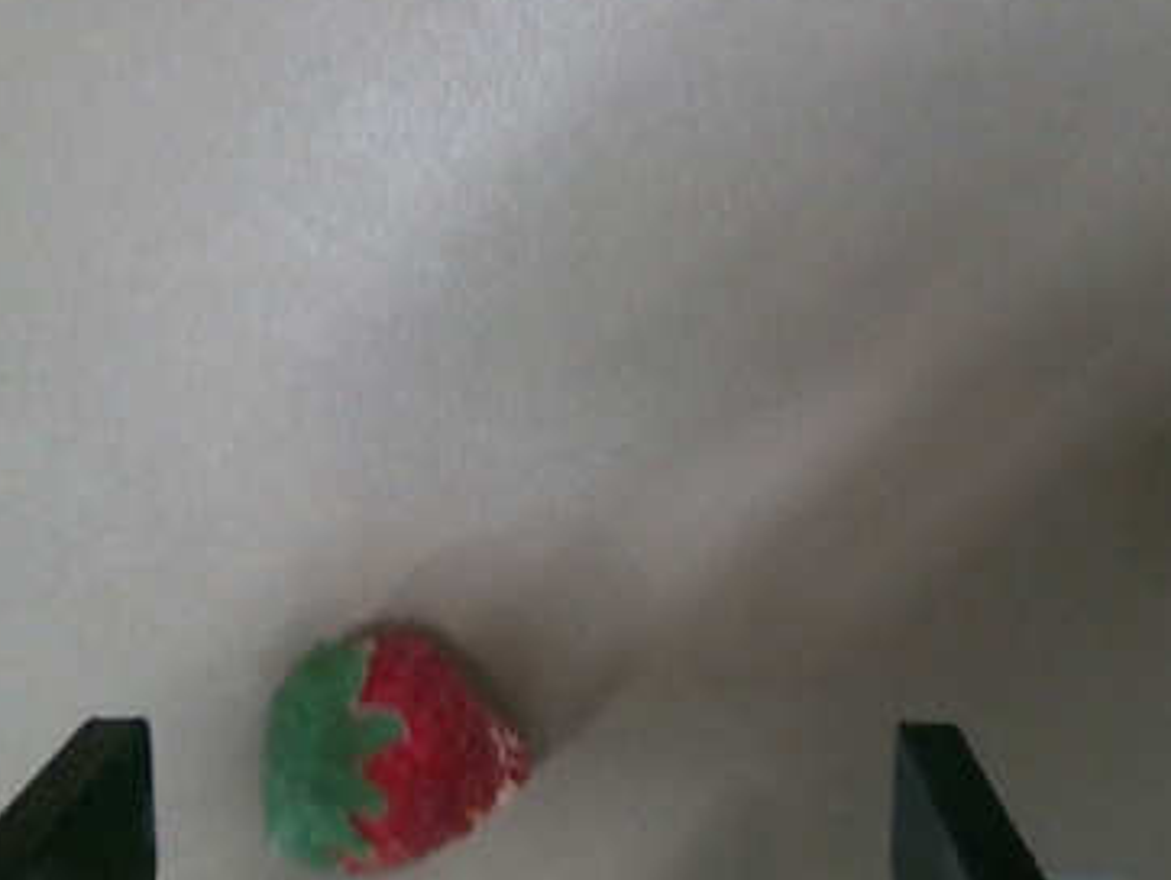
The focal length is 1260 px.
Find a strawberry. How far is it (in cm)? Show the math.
Location: (389, 755)
Edge pixels: (272, 841), (464, 677)
Apparent size = √((464 - 272)² + (841 - 677)²) = 253 px
Physical size ≈ 3.7 cm
Depth = focal length × physical size / apparent size = 1260 × 3.7 / 253 = 18.4 cm
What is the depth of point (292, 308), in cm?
18.1
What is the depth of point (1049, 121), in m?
0.170
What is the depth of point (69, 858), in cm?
12.7
